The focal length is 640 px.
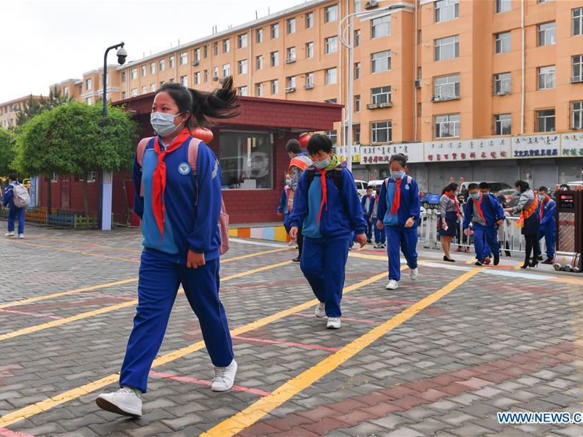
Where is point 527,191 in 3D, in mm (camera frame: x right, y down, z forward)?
(4818, -552, 13196)

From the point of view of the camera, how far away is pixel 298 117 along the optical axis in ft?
75.3

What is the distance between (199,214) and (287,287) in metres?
5.18

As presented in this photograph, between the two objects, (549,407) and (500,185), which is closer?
(549,407)

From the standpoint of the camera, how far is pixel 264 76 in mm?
57382

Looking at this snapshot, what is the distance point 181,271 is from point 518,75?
3981 cm

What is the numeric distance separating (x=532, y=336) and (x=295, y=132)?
60.2ft

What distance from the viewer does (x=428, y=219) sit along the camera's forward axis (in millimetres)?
16494

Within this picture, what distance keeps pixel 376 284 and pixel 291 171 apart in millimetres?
2910

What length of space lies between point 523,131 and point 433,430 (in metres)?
38.3

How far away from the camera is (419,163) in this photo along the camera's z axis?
1733 inches

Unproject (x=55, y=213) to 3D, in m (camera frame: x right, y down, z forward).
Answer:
(-8.79, -0.19, 23.79)

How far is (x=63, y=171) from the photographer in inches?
822

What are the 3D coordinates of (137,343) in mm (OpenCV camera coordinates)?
(-916, 742, 3812)

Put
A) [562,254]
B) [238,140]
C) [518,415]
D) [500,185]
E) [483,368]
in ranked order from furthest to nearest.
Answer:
[500,185] > [238,140] > [562,254] > [483,368] > [518,415]

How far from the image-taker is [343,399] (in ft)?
13.9

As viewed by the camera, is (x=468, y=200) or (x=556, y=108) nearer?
(x=468, y=200)

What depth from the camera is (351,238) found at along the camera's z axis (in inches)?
264

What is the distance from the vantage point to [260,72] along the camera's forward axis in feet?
189

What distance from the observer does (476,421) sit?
3855 millimetres

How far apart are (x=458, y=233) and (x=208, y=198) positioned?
506 inches

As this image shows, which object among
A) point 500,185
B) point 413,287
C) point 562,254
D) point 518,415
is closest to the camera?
point 518,415

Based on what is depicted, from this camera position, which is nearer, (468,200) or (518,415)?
(518,415)
